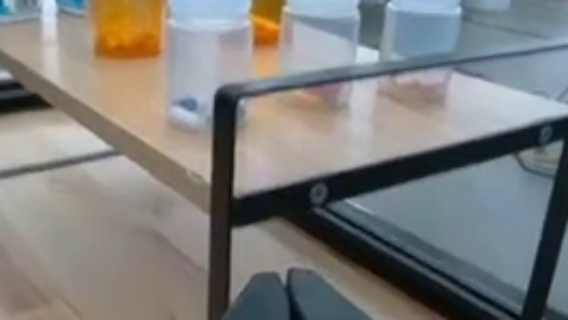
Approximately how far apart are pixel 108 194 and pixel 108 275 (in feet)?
0.408

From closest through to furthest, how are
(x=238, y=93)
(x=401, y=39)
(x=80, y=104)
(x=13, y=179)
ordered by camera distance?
1. (x=238, y=93)
2. (x=80, y=104)
3. (x=401, y=39)
4. (x=13, y=179)

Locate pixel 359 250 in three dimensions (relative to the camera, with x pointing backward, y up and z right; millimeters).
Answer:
(-486, -62, 50)

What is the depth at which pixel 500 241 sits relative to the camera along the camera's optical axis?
1702 mm

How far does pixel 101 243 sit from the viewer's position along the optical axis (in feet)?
1.554

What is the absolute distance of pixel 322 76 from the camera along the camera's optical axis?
0.234 m

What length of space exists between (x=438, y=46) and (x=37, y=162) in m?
0.401

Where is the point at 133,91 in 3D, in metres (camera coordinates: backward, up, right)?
(-0.316, 0.031, -0.069)

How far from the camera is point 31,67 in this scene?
345 mm

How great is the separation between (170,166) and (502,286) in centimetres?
27.3

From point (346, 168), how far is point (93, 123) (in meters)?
0.115

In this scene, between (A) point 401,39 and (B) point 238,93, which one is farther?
(A) point 401,39

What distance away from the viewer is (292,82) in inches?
8.78

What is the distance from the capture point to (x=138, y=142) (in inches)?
10.34

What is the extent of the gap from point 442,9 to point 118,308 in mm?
243

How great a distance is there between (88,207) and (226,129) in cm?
34.7

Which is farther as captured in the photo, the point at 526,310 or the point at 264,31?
the point at 264,31

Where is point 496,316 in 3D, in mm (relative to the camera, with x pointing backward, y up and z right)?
(-406, -89, 119)

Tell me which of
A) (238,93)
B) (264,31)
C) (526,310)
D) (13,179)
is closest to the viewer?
(238,93)

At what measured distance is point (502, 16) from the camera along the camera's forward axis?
361.1cm

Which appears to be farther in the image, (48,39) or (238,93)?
(48,39)

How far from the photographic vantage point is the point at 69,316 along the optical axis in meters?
0.391

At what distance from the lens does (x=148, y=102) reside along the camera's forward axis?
0.996ft
